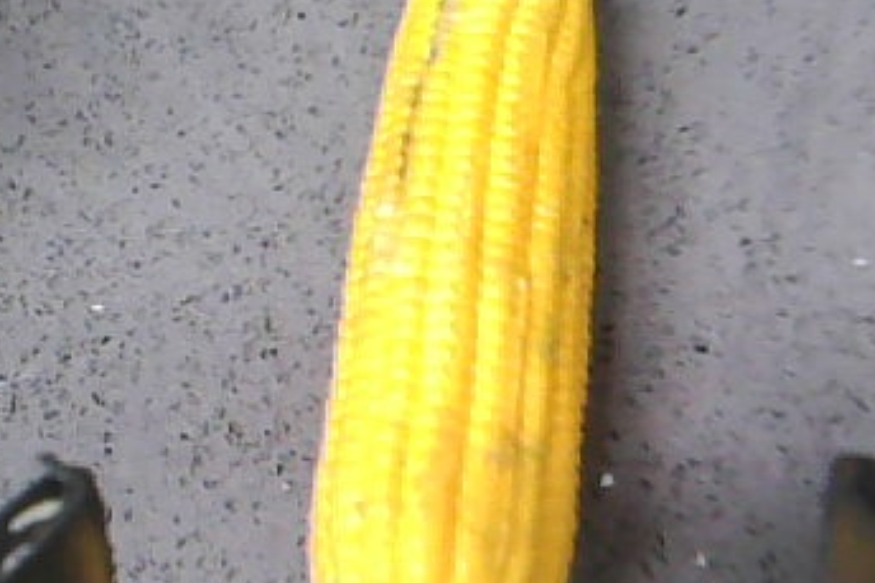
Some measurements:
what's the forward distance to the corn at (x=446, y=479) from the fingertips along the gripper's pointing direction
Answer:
About 9.0 centimetres.
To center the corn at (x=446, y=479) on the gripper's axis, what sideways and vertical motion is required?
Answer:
Left: 0.2 centimetres / down: 5.0 centimetres.
